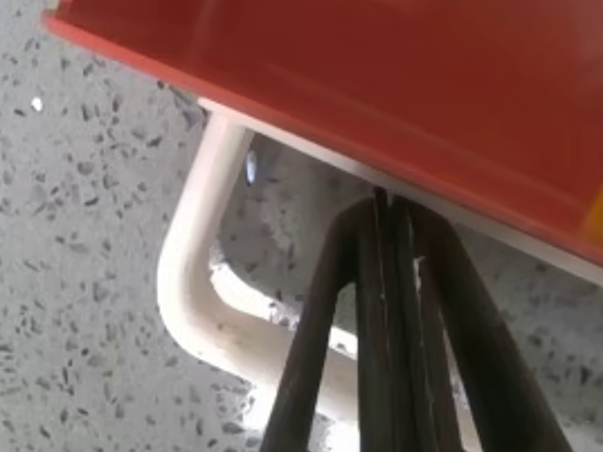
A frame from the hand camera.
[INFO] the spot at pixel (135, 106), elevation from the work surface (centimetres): 0.0
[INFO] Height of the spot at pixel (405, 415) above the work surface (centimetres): 8.8
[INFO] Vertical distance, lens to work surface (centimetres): 16.6
